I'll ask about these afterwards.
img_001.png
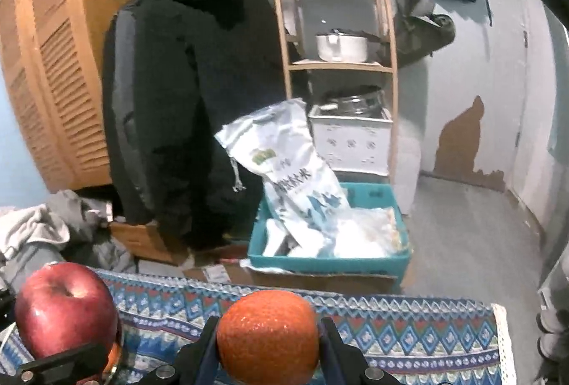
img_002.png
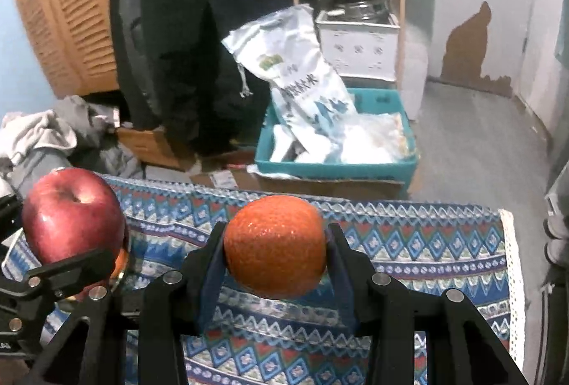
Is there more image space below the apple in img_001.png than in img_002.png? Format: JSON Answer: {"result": "no"}
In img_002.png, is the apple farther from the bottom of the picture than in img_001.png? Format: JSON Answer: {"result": "yes"}
